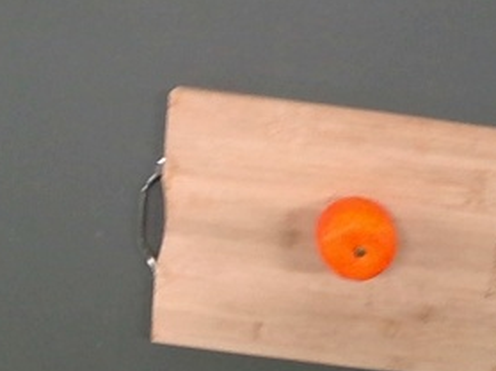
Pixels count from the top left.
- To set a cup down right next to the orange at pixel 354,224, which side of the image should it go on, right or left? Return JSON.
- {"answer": "right"}
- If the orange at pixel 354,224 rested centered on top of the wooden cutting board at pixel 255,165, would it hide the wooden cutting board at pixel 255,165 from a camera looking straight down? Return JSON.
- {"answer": "no"}
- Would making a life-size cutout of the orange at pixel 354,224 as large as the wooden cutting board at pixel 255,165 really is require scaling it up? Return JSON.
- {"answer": "yes"}
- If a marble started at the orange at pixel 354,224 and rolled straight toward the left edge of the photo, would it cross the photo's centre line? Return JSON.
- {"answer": "yes"}
